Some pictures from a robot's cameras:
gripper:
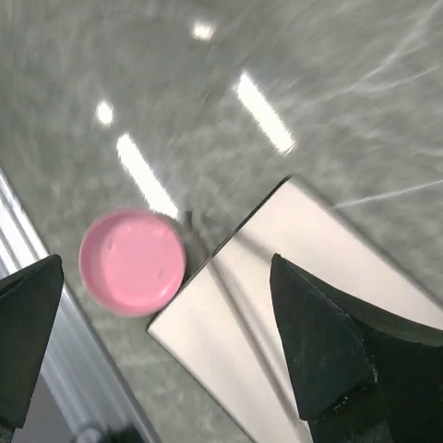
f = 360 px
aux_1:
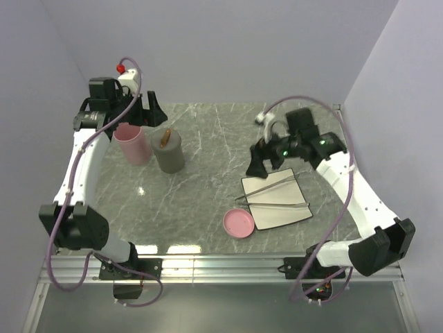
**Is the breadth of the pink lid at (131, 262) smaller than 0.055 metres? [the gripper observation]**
No

